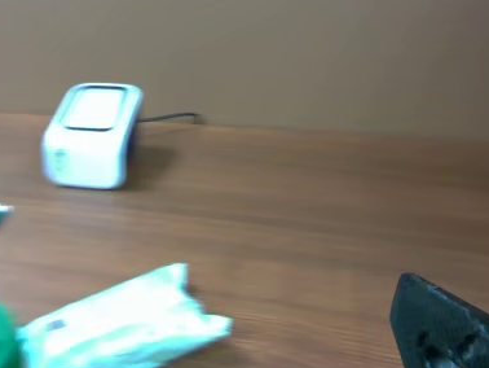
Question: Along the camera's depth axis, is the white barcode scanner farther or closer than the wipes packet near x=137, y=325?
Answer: farther

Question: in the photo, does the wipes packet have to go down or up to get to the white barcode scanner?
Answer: up

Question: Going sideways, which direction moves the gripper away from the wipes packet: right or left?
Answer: right

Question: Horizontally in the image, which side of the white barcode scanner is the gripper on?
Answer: right

